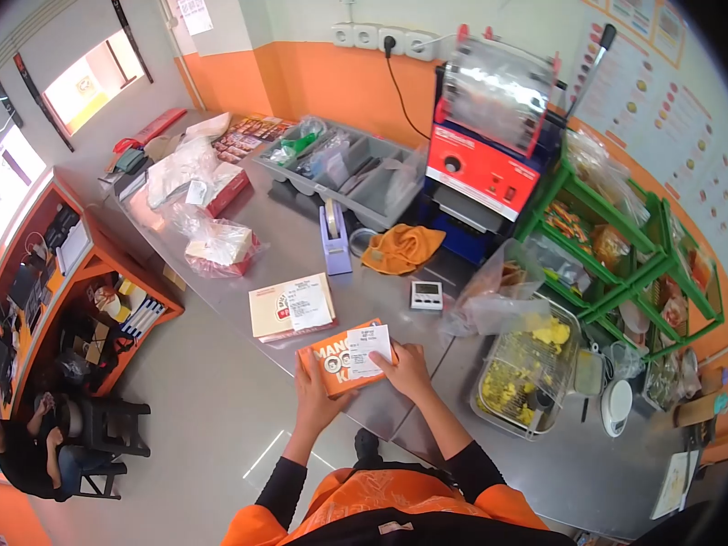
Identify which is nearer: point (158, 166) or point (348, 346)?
point (348, 346)

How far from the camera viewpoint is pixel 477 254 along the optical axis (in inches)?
26.56

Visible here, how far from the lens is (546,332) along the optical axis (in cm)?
53.7

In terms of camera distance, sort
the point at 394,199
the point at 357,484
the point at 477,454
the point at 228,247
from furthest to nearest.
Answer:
the point at 394,199
the point at 228,247
the point at 477,454
the point at 357,484

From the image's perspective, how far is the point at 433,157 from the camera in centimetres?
48.3

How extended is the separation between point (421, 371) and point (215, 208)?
2.405 ft

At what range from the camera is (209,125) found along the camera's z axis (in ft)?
3.310

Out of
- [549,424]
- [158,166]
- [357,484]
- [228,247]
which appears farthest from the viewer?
[158,166]

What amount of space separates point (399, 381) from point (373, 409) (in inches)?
20.06

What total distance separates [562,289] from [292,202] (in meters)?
0.827

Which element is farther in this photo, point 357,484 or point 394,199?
point 394,199

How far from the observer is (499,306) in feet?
1.497

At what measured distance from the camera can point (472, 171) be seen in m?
0.457

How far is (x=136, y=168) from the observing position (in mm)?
1015

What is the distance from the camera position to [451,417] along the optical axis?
1.337 ft

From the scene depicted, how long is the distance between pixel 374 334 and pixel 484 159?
0.378 meters

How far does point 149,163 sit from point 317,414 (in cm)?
143.4

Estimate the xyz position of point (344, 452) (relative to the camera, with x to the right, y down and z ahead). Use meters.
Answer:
(-0.083, 0.884, 1.179)

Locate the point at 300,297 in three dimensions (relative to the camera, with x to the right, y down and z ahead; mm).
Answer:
(-132, 50, 574)

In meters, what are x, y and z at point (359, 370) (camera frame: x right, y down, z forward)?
(-0.006, 0.179, 0.499)

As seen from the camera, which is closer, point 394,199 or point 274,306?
point 274,306

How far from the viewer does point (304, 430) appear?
41.2 centimetres

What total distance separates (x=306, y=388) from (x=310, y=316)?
5.78 inches
